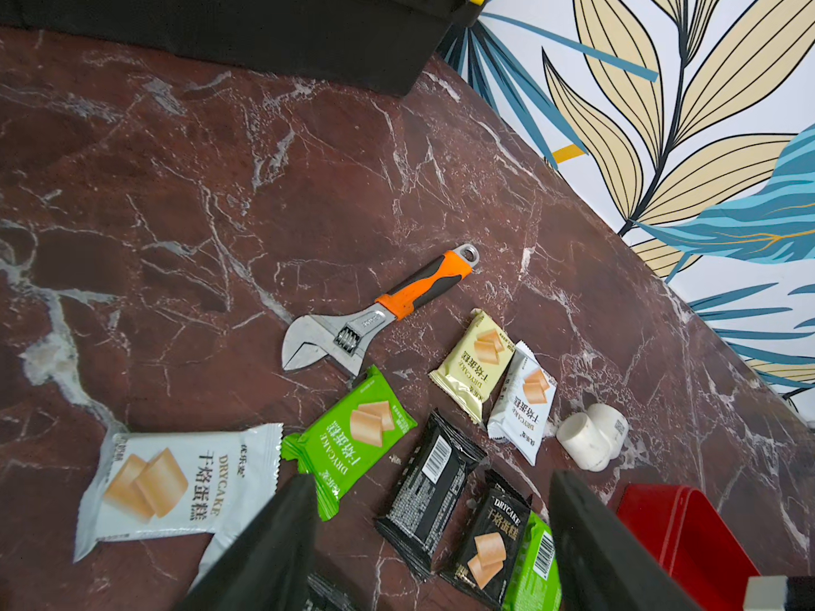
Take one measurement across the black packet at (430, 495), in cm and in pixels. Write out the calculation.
Physical size ≈ 4.5 cm
Edges: (399, 479), (454, 508)
Apparent size = √((454 − 399)² + (508 − 479)²) = 62 px
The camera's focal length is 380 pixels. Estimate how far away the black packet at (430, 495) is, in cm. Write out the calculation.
Distance = focal length × physical size ÷ apparent size = 380 × 4.5 ÷ 62 = 27.6 cm
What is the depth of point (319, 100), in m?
0.35
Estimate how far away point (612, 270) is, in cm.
49.5
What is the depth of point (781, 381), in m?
0.64
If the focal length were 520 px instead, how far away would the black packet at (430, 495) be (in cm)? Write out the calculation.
Distance = focal length × physical size ÷ apparent size = 520 × 4.5 ÷ 62 = 37.7 cm
